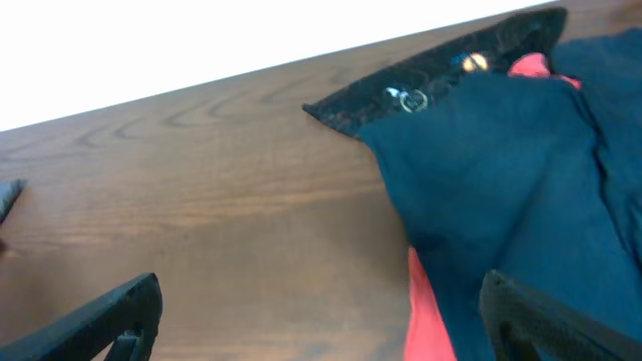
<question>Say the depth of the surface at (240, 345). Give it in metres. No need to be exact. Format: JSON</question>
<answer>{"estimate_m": 0.37}</answer>
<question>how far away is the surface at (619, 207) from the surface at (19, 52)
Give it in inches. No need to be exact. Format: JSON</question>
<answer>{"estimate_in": 37}</answer>
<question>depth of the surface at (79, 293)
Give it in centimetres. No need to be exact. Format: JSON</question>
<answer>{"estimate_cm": 45}</answer>
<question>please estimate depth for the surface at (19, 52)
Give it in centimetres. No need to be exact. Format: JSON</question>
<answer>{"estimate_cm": 60}</answer>
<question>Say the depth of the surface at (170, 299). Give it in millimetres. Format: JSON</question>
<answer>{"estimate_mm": 417}</answer>
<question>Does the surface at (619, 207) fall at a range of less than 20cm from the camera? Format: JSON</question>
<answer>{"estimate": false}</answer>
